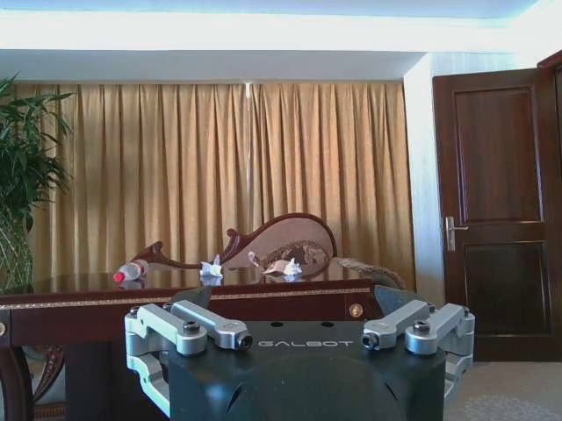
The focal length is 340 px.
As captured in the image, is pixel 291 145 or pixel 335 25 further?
pixel 291 145

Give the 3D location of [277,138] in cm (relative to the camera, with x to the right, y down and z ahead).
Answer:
(-0.8, -71.8, 330.4)

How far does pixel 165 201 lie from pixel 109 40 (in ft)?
4.459

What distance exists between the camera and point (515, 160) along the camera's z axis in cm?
236.7

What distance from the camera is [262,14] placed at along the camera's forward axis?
2464 millimetres

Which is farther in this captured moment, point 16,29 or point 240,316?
point 16,29

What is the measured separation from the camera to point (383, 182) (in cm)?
338.1

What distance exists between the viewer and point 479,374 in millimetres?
2109

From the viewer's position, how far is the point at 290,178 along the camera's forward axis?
3.304m

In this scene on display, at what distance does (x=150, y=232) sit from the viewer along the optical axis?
3148mm

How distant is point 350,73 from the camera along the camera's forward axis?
2.988 meters

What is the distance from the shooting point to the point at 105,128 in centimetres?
314.7

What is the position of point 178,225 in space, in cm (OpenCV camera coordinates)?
(-91.3, 12.1, 316.4)

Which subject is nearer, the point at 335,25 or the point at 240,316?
the point at 240,316

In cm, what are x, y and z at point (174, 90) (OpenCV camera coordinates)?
(-97.4, -115.0, 322.0)

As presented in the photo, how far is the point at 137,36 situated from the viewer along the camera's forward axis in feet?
7.893

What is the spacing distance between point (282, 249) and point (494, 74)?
1943mm

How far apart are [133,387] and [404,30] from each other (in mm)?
2858

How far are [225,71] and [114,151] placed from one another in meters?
1.258

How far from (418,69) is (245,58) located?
4.532 feet

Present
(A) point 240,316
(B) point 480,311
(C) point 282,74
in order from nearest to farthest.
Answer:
1. (A) point 240,316
2. (B) point 480,311
3. (C) point 282,74

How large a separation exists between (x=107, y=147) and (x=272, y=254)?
6.272ft

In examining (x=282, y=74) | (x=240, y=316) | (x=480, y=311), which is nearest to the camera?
(x=240, y=316)
